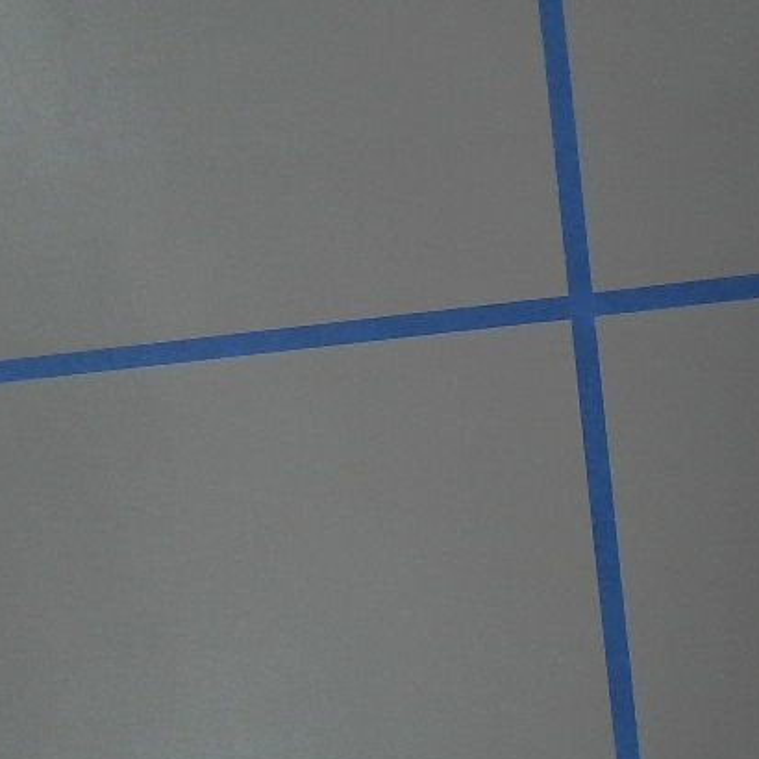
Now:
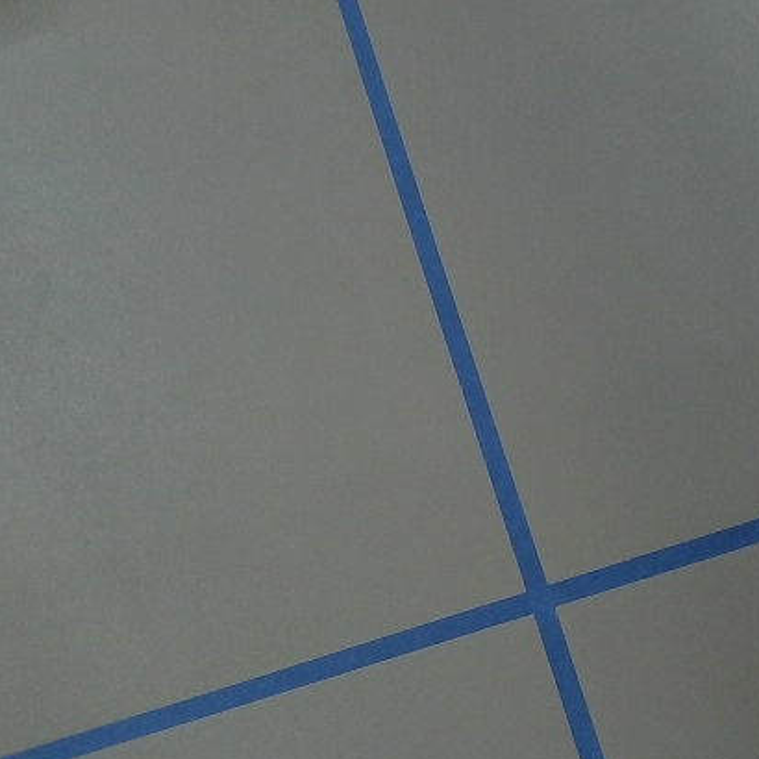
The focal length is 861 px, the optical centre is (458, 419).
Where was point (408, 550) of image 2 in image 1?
[452, 228]
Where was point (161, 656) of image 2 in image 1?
[172, 289]
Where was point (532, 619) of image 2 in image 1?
[568, 324]
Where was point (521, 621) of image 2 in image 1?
[556, 323]
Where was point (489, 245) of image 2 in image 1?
out of view
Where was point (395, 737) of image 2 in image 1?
[402, 415]
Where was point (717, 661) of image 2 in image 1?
[748, 402]
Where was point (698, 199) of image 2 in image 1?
out of view
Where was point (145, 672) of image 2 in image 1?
[152, 302]
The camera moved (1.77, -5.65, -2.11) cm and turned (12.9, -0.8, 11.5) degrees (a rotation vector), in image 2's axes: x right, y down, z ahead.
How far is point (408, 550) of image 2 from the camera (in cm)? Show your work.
Match in image 1: (452, 228)
Lens distortion: small
Corrected for the turn = (452, 228) rotated by (-12.9, 0.8, -11.5) degrees = (446, 427)
Parallax in y = 427 − 550 = -123 px
Pixels from centre = 427 − 419 = 8 px
Depth = (focal length × move down − pixels from centre × move ahead) ÷ parallax = (861 × (-5.65) − 8 × (-2.11)) ÷ (-123) = (-4864.65 − (-16.88)) ÷ (-123) = -4847.77 ÷ (-123) = 39.4 cm
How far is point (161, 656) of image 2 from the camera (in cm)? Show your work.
Match in image 1: (172, 289)
Lens distortion: small
Corrected for the turn = (172, 289) rotated by (-12.9, 0.8, -11.5) degrees = (185, 541)
Parallax in y = 541 − 656 = -115 px
Pixels from centre = 541 − 419 = 122 px
Depth = (focal length × move down − pixels from centre × move ahead) ÷ parallax = (861 × (-5.65) − 122 × (-2.11)) ÷ (-115) = (-4864.65 − (-257.42)) ÷ (-115) = -4607.23 ÷ (-115) = 40.1 cm
